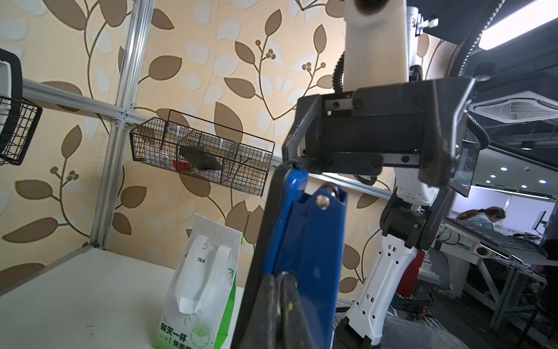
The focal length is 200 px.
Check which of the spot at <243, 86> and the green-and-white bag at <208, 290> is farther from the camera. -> The spot at <243, 86>.
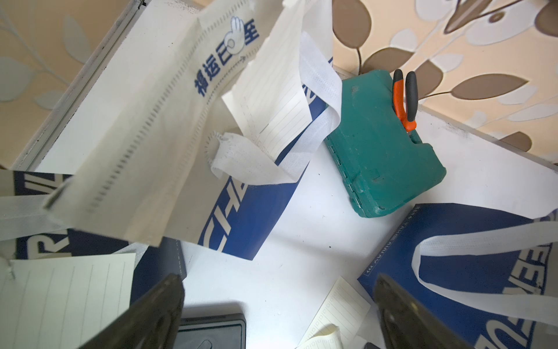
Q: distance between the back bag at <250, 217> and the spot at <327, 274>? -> Roughly 210 millimeters.
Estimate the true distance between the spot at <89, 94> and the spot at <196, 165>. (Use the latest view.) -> Roughly 366 millimeters.
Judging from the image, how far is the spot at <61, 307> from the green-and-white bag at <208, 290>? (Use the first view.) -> Roughly 336 millimeters.
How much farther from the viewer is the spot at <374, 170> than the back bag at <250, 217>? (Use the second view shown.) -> Roughly 142 millimeters.
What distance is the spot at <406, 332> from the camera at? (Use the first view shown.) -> Roughly 659 millimeters.
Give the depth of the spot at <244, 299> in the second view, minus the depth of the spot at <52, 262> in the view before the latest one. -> -238 millimeters.
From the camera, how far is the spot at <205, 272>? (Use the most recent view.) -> Roughly 288 millimeters.
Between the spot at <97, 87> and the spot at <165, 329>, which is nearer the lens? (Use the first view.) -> The spot at <165, 329>.
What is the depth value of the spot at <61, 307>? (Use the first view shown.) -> Roughly 417 millimeters.
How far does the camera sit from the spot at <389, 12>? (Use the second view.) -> Roughly 348 millimeters.
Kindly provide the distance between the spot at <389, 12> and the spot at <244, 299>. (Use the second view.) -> Roughly 515 millimeters.
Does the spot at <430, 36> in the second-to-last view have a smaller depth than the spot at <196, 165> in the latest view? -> No.
